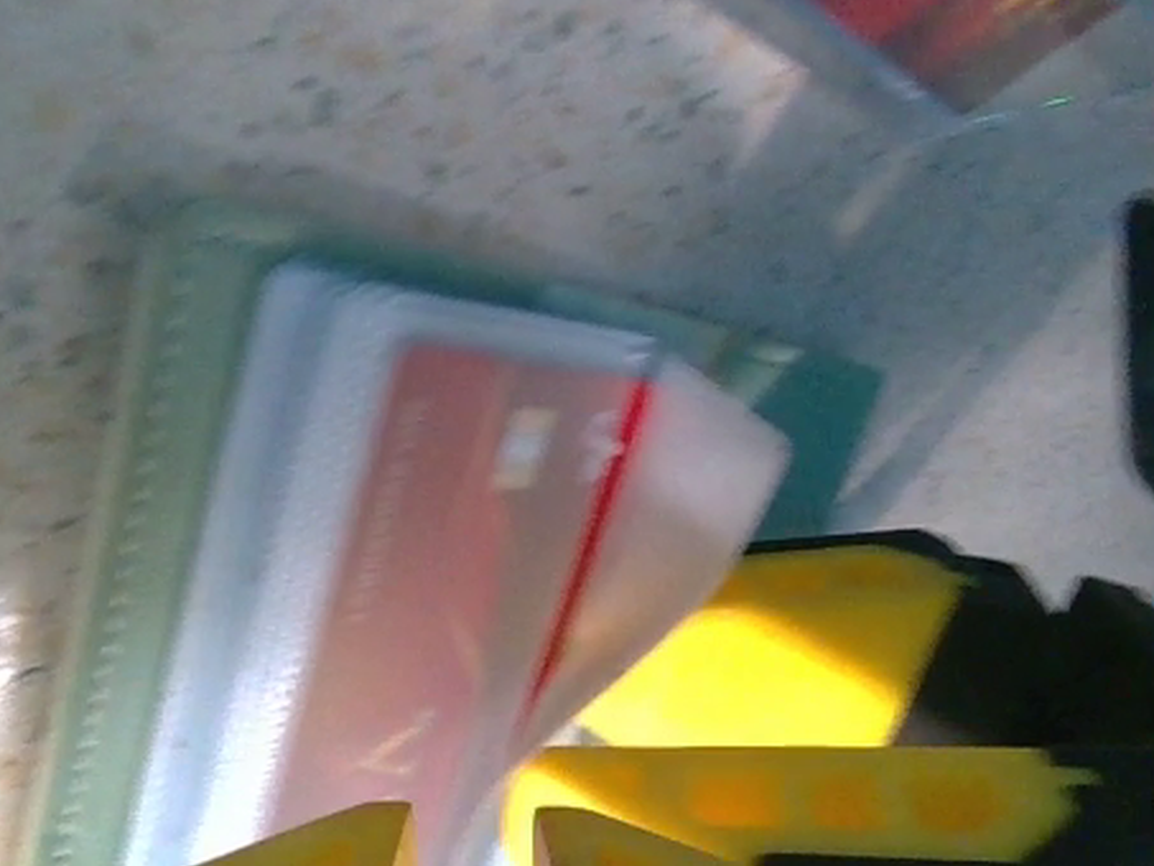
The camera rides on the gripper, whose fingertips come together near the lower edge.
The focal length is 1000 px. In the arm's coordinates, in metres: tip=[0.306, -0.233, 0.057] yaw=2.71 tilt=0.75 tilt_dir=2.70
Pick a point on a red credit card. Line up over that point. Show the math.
Red credit card: pixel (434, 546)
Going straight down, the gripper lands at: (278, 690)
Gap right in the image ≈ 0.022 m
Gap up in the image ≈ 0.012 m
Image right, in the arm's axes = (cos(yaw), sin(yaw)) = (cos(2.71), sin(2.71)) = (-0.908, 0.418)
Image up, in the arm's axes = (-sin(yaw), cos(yaw)) = (-0.418, -0.908)
Move = gap right · image right + gap up · image up = 0.022 · (-0.908, 0.418) + 0.012 · (-0.418, -0.908) = (-0.025, -0.002) m
Goal = tip + move = (0.306, -0.233) + (-0.025, -0.002) = (0.281, -0.235) m
Length of the move = √((-0.025)² + (-0.002)²) = 0.025 m
Already lined up (within 0.02 m)? 0.025 ≥ 0.02, so no
